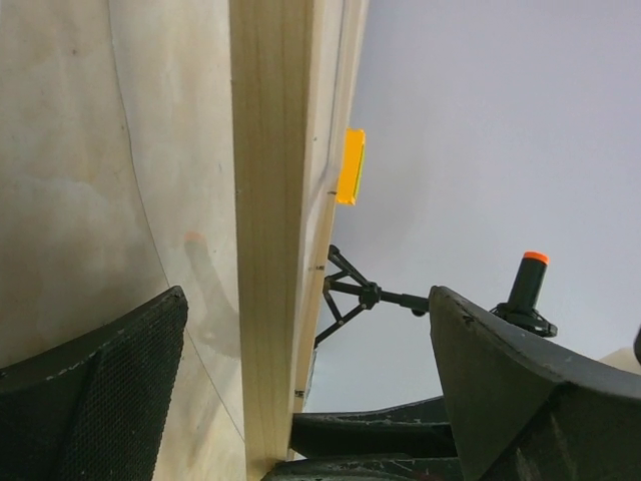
### distance from camera to the point at 497,385?
(A) 150 mm (B) 96 mm
(B)

### Distance from camera: which is greater, the point at 535,355 or the point at 420,90?
(A) the point at 535,355 (B) the point at 420,90
(B)

### Where along the depth axis is the point at 101,399, counting from the camera?
(A) 85 mm (B) 43 mm
(A)

### Estimate the camera's range to the point at 393,359.
(A) 823 mm (B) 1364 mm (C) 2261 mm
(A)

### the camera and the point at 498,277 more than 1000 mm apart?
(A) No (B) Yes
(A)

### What distance is there between the point at 393,359 and the point at 407,393?
(A) 74 mm (B) 132 mm
(A)

